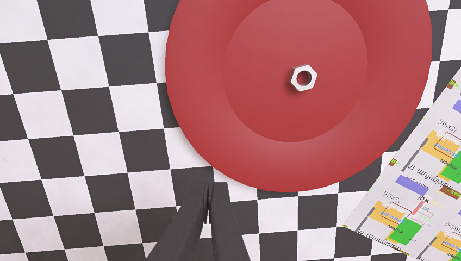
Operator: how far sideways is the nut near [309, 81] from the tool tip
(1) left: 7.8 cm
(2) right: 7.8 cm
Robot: 2
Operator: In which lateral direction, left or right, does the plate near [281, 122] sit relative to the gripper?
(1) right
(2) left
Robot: 1
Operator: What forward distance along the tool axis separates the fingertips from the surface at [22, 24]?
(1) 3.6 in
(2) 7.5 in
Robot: 1
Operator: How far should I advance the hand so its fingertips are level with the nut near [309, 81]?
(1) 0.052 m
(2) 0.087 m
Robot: 2
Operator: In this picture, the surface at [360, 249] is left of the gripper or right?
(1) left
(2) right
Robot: 2
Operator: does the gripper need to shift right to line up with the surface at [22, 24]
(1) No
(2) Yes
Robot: 1
